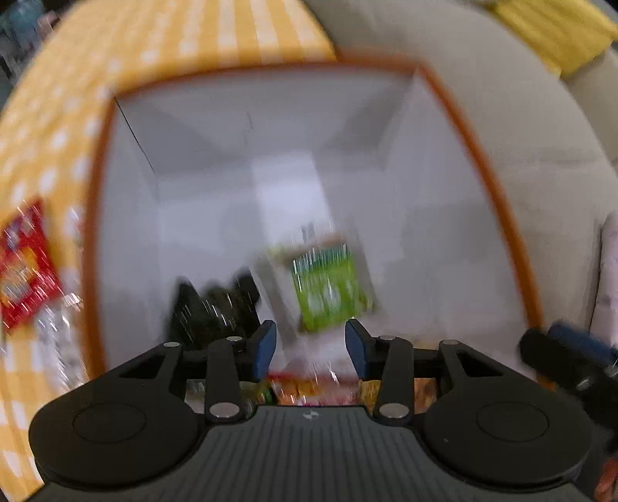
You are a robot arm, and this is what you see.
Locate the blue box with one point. I don't see any blue box in this image.
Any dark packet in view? Yes.
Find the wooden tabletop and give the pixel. No wooden tabletop in view, so I can't say.
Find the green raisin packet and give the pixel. (328, 290)
